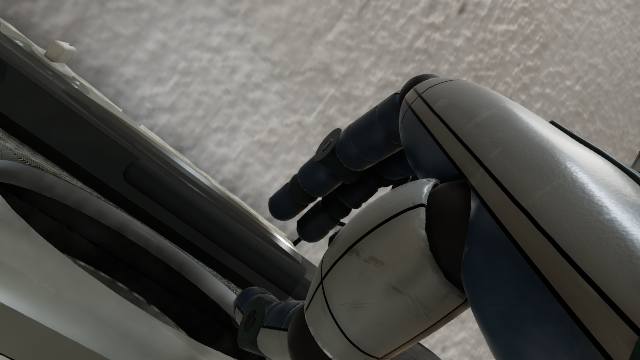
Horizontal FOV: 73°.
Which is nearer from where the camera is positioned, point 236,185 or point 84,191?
point 84,191

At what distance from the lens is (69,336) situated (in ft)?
0.430

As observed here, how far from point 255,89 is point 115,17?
0.172 meters

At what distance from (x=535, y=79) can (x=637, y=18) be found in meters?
0.267

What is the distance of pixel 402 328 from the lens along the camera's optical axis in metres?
0.087

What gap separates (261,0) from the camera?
1.757 feet

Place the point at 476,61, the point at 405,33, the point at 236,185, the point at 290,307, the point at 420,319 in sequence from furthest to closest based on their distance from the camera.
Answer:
the point at 476,61, the point at 405,33, the point at 236,185, the point at 290,307, the point at 420,319

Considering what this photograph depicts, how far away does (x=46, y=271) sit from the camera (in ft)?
0.501

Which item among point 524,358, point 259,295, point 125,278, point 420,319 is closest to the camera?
point 524,358

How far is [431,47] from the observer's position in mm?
625

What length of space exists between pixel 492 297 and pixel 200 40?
1.677 feet

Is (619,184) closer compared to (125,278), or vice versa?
(619,184)

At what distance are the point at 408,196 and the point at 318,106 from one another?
0.493m

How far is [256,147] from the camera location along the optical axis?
542 mm

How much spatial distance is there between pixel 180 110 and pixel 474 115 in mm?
465

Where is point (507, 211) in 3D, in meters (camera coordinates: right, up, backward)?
(0.030, -0.005, -0.070)

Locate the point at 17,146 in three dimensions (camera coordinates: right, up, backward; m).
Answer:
(-0.228, 0.025, -0.325)

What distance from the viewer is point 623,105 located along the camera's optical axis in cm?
77.2

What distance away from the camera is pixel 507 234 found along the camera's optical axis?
0.068 metres

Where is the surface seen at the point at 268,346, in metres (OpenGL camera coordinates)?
(-0.015, -0.047, -0.122)

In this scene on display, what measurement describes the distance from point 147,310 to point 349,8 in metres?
0.442

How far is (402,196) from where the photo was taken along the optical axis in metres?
0.087

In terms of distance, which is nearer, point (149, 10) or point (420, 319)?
point (420, 319)
